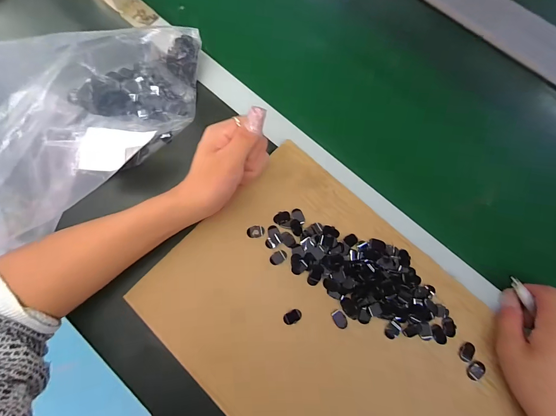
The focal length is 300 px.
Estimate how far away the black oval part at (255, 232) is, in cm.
34.7
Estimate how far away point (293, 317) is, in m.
0.323
